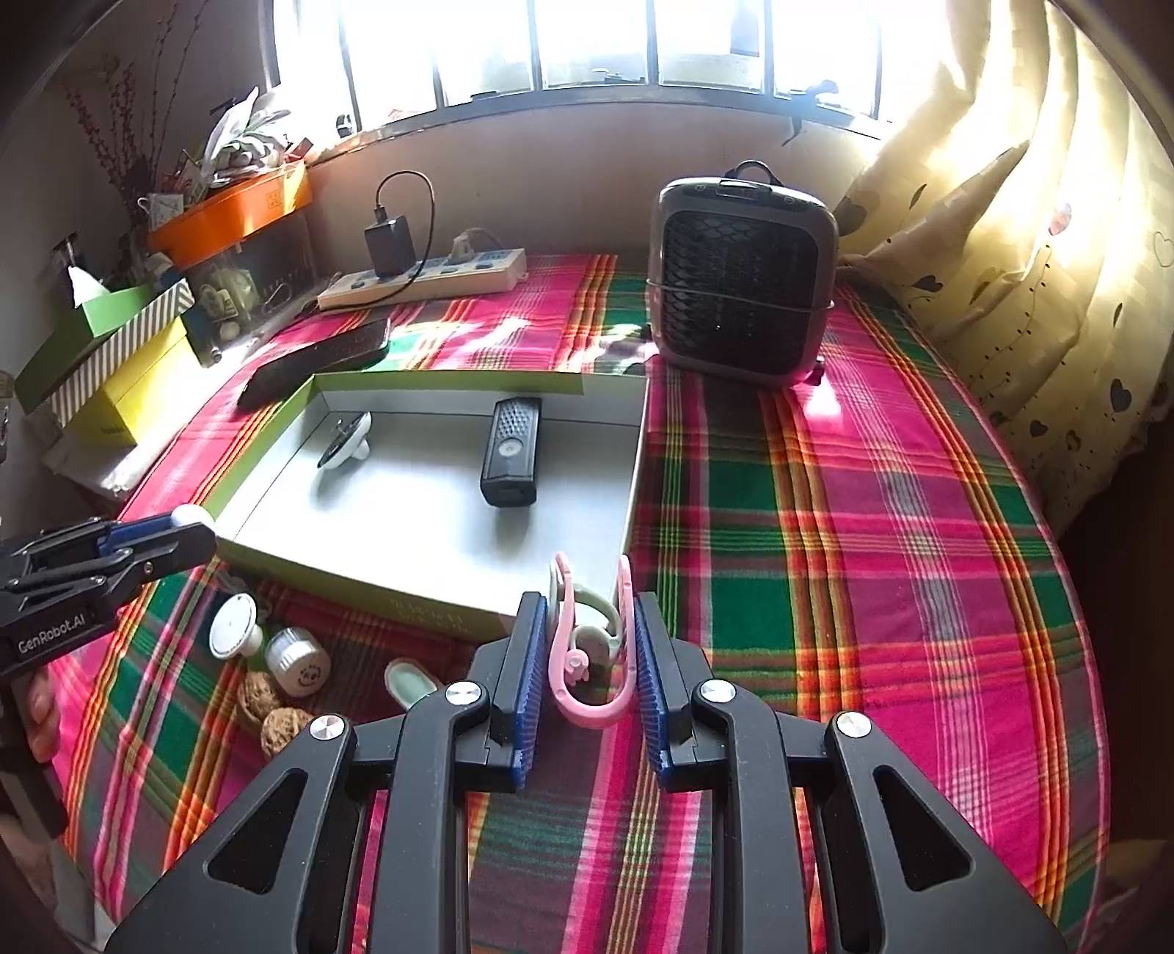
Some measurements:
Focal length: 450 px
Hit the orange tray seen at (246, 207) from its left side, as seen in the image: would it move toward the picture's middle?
yes

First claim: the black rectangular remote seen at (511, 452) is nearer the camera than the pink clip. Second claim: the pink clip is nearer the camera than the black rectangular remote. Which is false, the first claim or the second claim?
the first claim

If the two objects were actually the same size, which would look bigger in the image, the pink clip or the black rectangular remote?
the pink clip

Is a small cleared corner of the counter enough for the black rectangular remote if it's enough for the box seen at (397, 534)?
yes

